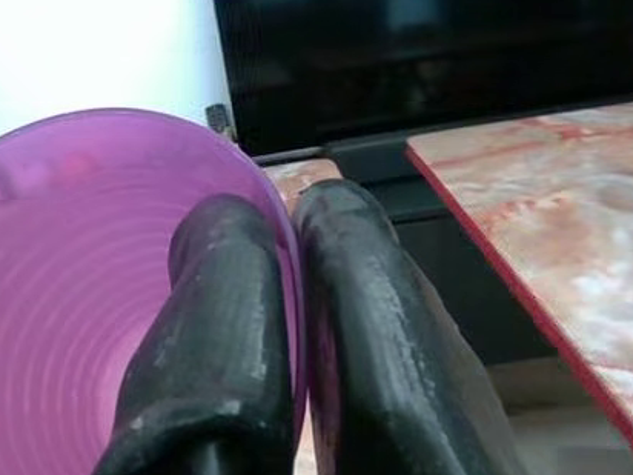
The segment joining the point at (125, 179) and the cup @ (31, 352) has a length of 4.1 centimetres.
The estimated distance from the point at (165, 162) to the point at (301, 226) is 3.5 centimetres.
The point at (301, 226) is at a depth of 8.9 centimetres.
